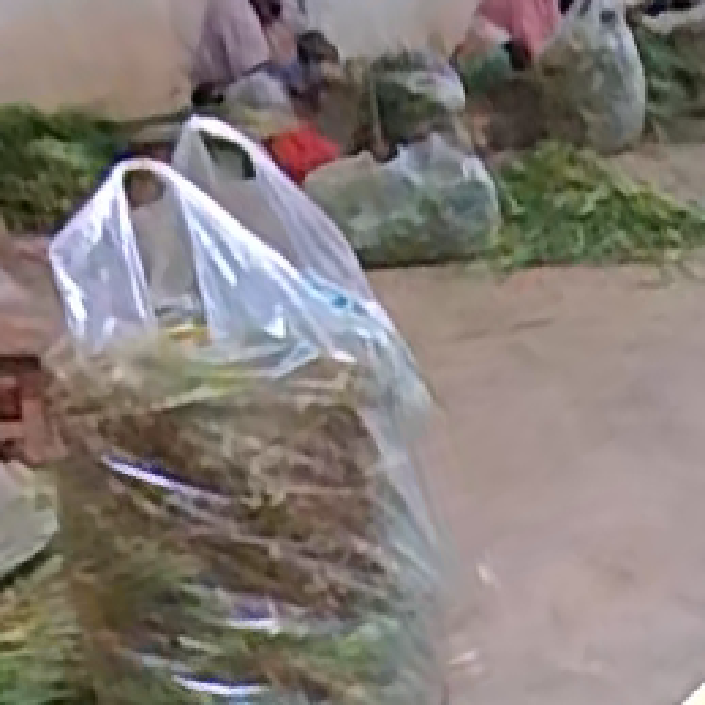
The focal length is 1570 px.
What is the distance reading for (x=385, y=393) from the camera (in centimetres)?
151.4

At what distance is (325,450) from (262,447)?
0.060 m

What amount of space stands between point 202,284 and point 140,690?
40.5cm

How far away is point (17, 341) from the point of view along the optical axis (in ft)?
8.834

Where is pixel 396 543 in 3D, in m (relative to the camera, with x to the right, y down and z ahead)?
(0.041, 0.181, 1.481)

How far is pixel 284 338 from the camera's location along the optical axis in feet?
4.681

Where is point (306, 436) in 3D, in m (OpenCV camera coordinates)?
(-0.042, 0.077, 1.430)

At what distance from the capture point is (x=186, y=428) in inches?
55.12

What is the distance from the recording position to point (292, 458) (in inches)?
56.24

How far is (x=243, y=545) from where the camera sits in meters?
1.428

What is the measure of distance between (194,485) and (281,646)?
0.590 feet

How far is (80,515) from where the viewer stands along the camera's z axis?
1.420 meters

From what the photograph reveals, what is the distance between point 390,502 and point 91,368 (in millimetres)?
298

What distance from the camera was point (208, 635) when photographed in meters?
1.445

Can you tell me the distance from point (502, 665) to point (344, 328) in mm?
625

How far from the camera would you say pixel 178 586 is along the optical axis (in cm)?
142.8

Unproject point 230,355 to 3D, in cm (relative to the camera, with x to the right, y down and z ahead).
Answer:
(-10.7, 0.4, 140.8)

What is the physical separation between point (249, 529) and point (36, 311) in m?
1.423
